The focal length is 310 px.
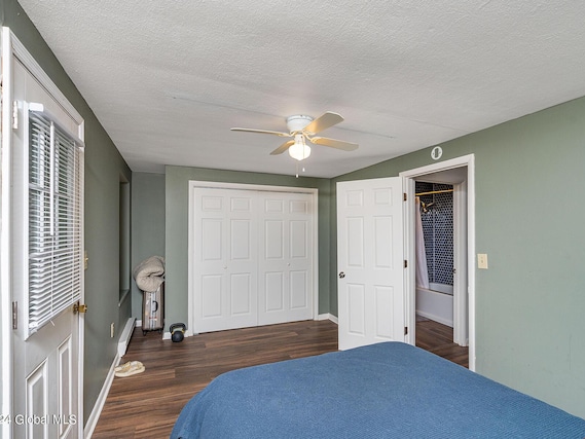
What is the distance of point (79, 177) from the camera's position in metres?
1.95

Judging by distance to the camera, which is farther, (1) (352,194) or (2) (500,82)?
(1) (352,194)

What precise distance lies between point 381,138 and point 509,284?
64.6 inches

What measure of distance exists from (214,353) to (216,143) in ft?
7.95

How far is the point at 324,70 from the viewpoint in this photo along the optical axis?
5.56 ft

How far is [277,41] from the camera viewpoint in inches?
56.7

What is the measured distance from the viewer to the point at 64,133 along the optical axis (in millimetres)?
1619

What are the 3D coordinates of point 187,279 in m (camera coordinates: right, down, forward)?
(-1.45, 0.83, 4.41)

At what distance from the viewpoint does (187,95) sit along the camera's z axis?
203 centimetres

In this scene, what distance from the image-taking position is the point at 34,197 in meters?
1.34

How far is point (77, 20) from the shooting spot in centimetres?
133

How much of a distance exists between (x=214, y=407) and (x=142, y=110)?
6.57 feet

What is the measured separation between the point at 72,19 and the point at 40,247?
964mm

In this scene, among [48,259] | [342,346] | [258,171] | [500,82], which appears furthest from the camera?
[258,171]

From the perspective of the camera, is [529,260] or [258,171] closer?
[529,260]

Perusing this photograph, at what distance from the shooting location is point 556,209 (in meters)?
2.12

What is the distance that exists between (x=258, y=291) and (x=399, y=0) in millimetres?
4205

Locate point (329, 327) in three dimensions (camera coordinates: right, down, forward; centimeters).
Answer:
(57, 164, 473)

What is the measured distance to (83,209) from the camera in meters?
2.07

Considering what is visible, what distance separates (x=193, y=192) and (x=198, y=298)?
149 centimetres

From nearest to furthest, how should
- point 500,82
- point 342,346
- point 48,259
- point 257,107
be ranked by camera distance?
point 48,259, point 500,82, point 257,107, point 342,346

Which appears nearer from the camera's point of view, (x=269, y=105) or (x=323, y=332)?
(x=269, y=105)

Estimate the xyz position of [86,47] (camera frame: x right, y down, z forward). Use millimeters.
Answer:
(-981, -821, 1532)
